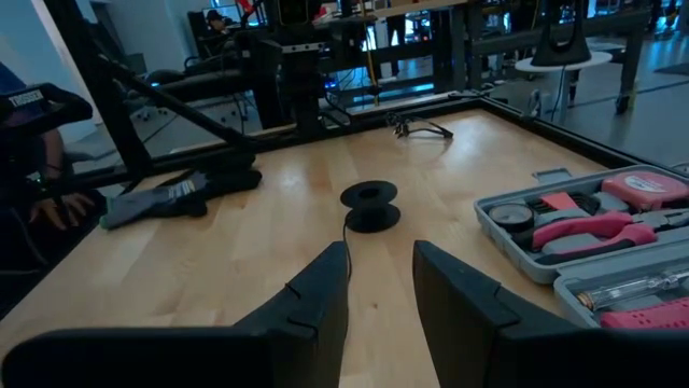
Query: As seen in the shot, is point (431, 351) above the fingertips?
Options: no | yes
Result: no
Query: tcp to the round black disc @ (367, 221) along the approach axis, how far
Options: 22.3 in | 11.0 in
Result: 11.0 in
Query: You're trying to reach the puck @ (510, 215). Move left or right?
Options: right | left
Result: right
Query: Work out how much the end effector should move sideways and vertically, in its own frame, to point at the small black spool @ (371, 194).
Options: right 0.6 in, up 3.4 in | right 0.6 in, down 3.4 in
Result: right 0.6 in, down 3.4 in
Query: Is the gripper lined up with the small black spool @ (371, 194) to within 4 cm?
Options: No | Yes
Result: No
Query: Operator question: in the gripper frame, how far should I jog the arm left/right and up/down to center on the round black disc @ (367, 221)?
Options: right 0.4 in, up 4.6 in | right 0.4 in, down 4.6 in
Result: right 0.4 in, down 4.6 in
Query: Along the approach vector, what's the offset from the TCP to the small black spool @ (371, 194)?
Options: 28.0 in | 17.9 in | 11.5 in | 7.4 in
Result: 11.5 in
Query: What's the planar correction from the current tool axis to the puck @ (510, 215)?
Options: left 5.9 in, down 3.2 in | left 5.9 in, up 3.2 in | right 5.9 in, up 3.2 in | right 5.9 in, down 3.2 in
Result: right 5.9 in, down 3.2 in
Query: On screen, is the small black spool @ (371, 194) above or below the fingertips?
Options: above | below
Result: above
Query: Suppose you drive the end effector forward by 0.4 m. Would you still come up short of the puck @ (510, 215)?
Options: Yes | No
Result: No
